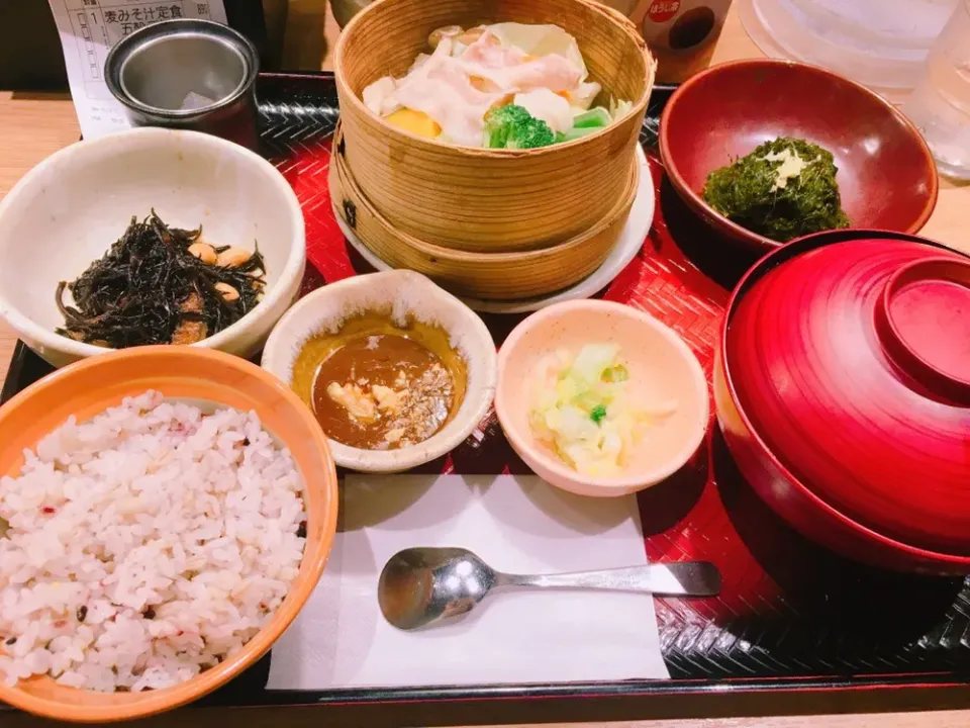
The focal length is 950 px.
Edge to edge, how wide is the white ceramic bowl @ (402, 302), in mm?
87 mm
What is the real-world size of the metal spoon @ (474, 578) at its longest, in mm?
125 mm
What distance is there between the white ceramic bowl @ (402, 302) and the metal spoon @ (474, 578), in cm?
11.9 cm
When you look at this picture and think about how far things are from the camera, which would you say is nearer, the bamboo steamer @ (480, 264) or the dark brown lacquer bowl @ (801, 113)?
the bamboo steamer
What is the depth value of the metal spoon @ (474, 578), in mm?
347 mm
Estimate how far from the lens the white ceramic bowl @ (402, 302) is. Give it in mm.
396 mm
